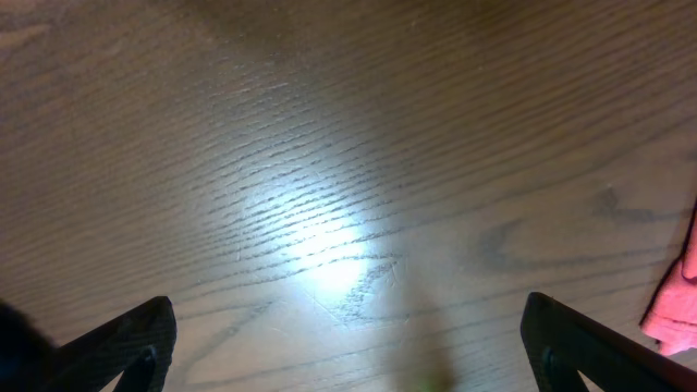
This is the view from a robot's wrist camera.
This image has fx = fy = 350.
the fabric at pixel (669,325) sideways distance from gripper ... right by 224 millimetres
the fabric height off gripper centerline, wrist view ... down by 112 millimetres
